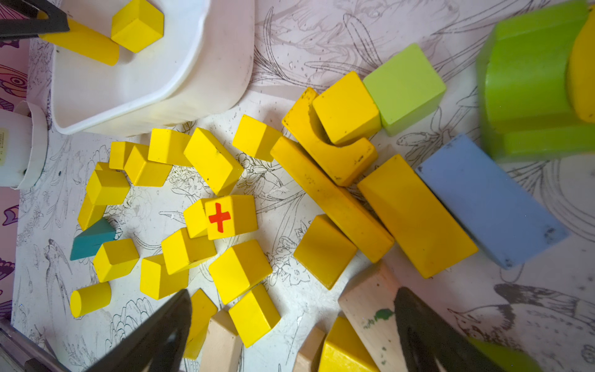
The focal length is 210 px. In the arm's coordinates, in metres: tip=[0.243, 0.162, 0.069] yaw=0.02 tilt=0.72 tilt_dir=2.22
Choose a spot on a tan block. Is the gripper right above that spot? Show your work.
Tan block: at (370, 299)
Going straight down, the gripper lands at: (318, 279)
Error right in the picture ≈ 0.029 m
Error up in the picture ≈ -0.006 m
Picture right, in the arm's axes = (cos(yaw), sin(yaw)) = (cos(0.02), sin(0.02)) = (1.000, 0.020)
Picture up, in the arm's axes = (-sin(yaw), cos(yaw)) = (-0.020, 1.000)
Move = error right × picture right + error up × picture up = 0.029 × (1.000, 0.020) + (-0.006) × (-0.020, 1.000) = (0.029, -0.005) m
Goal = tip + move = (0.243, 0.162) + (0.029, -0.005) = (0.272, 0.157) m
Distance to move = √(0.029² + (-0.005)²) = 0.029 m
Lined up (within 0.02 m)? 0.029 ≥ 0.02, so no
